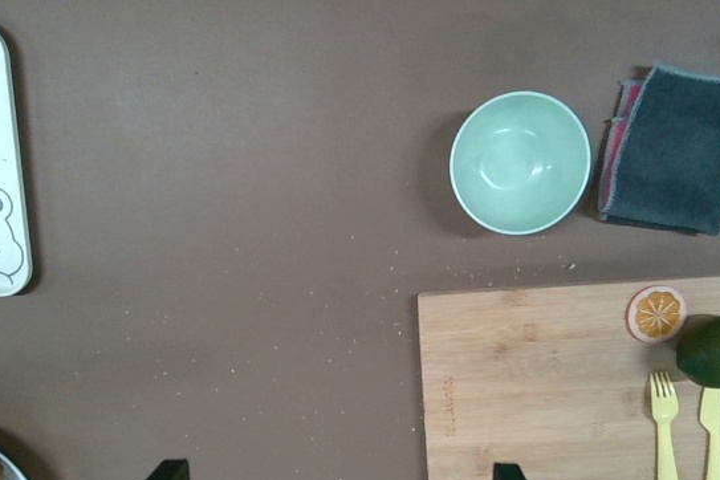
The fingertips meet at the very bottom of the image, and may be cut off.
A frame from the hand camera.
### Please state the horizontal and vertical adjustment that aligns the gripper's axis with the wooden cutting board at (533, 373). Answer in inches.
6.7 inches right and 2.6 inches down.

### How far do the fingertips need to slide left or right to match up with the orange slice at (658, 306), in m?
0.285 metres right.

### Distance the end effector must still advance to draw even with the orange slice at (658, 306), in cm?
Around 33.3 centimetres.

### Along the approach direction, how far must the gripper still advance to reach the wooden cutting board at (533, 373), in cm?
Around 34.8 centimetres.

